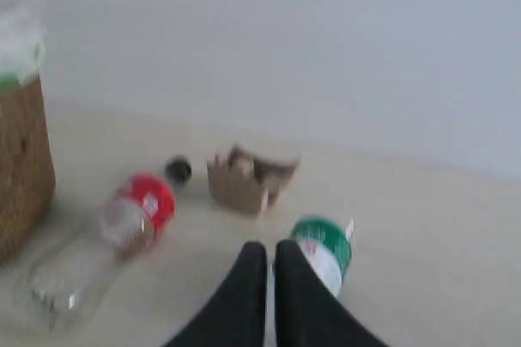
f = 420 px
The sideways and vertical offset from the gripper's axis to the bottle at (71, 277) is 0.182 m left and 0.168 m down.
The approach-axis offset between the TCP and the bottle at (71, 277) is 0.230 m.
